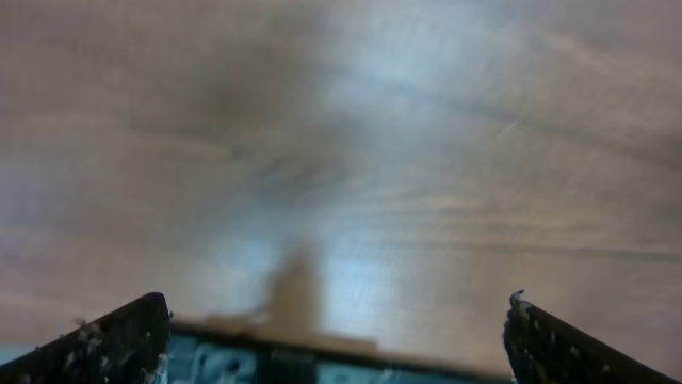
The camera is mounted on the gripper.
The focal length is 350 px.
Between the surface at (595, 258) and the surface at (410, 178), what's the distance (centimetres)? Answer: 22.9 cm.
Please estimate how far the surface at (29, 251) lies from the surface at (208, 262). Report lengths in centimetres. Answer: 17.3 cm.
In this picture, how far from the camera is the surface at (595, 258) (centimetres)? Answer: 37.2 cm.
